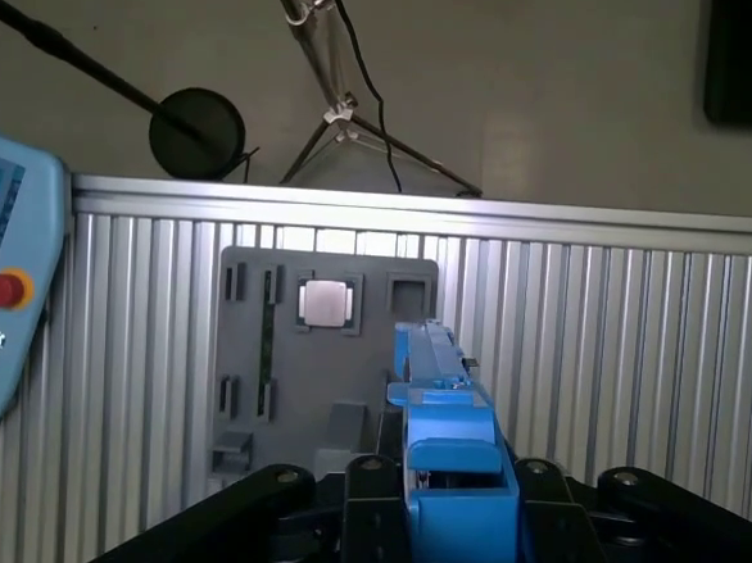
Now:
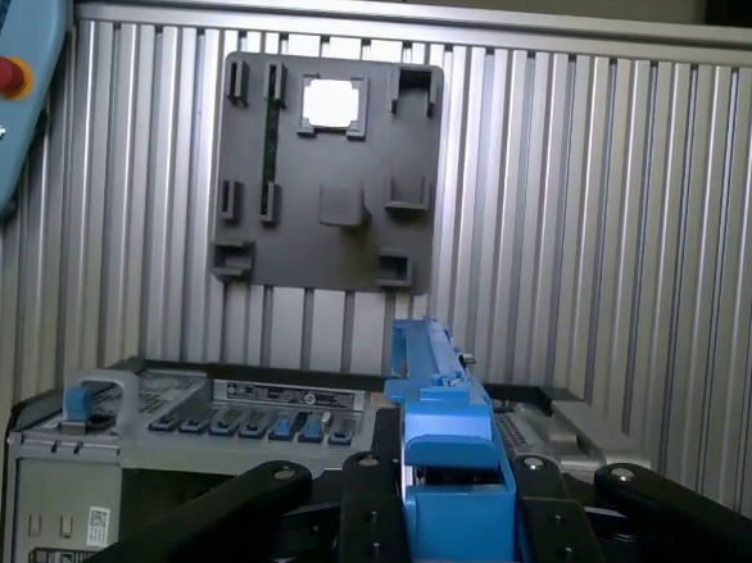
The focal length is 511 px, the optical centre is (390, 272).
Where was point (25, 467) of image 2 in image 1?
out of view
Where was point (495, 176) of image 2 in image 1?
[489, 364]
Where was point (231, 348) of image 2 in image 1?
hidden
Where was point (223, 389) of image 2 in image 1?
out of view
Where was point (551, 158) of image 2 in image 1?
[544, 345]
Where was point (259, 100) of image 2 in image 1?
[255, 297]
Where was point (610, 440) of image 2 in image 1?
out of view
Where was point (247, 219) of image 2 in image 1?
[244, 414]
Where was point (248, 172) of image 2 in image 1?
[244, 368]
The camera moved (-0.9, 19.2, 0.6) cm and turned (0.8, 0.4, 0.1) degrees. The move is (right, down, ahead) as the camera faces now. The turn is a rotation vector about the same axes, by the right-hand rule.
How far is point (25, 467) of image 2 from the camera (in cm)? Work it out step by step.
Match in image 1: out of view, so can't triangulate
Depth by eye: about 31.1 cm
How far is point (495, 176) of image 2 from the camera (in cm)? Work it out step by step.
Match in image 1: (489, 364)
Lens distortion: small
With the camera's turn undone = (489, 364) rotated by (-0.8, -0.4, -0.1) degrees = (486, 371)
Shift in y = 371 - 176 = 195 px
Pixels from centre = 371 - 272 = 99 px
Depth = (focal length * move down - pixels from centre * move ahead) / shift = (511 * 19.2 - 99 * 0.6) / 195 = (9811.2 - 59.4) / 195 = 9751.8 / 195 = 50.0 cm
